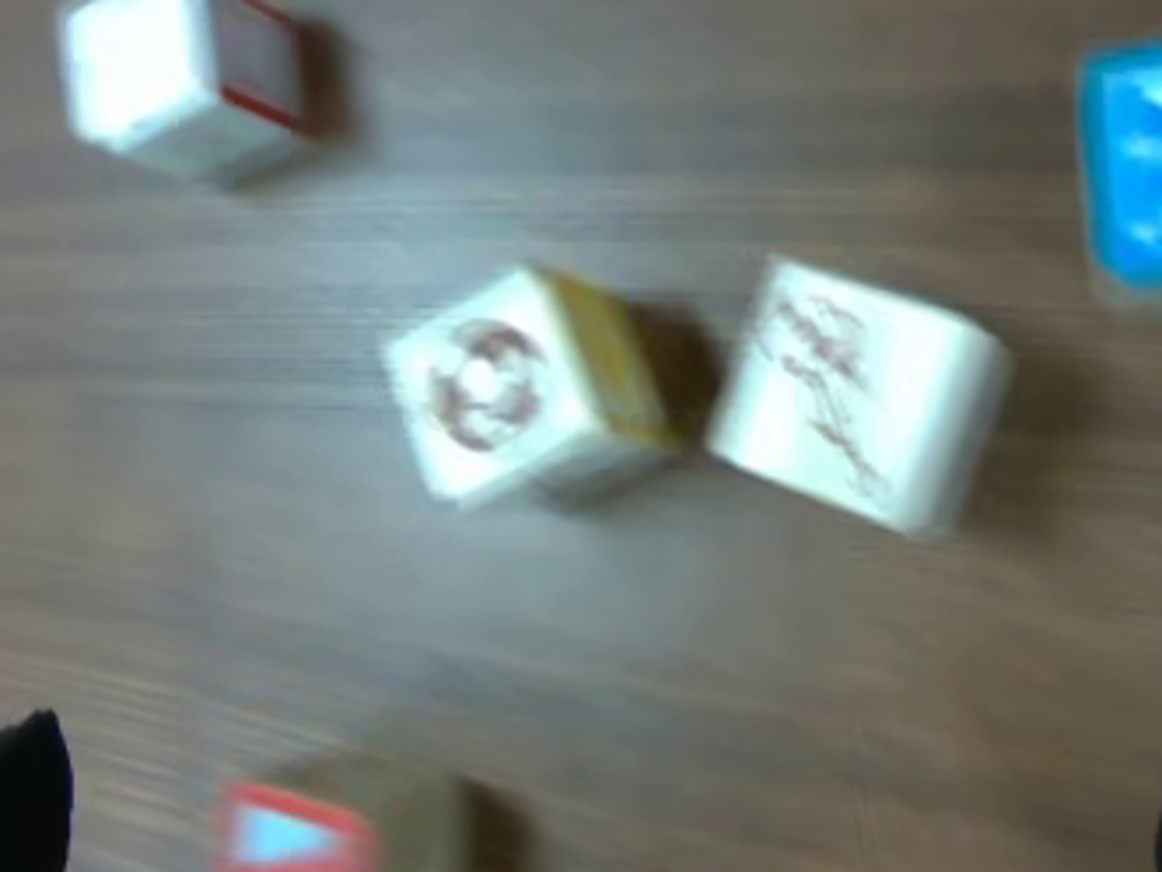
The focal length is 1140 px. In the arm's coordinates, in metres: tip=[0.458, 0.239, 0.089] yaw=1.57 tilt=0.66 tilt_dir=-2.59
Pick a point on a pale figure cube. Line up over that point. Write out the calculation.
Pale figure cube: pixel (862, 393)
Going straight down, the gripper lands at: (844, 653)
Gap right in the image ≈ 0.010 m
Gap up in the image ≈ 0.039 m
Image right, in the arm's axes = (cos(yaw), sin(yaw)) = (cos(1.57), sin(1.57)) = (0.001, 1.000)
Image up, in the arm's axes = (-sin(yaw), cos(yaw)) = (-1.000, 0.001)
Move = gap right · image right + gap up · image up = 0.010 · (0.001, 1.000) + 0.039 · (-1.000, 0.001) = (-0.039, 0.010) m
New position = tip + move = (0.458, 0.239) + (-0.039, 0.010) = (0.419, 0.249) m
Distance to move = √((-0.039)² + 0.010²) = 0.040 m
Lined up already (within 0.02 m)? 0.040 ≥ 0.02, so no
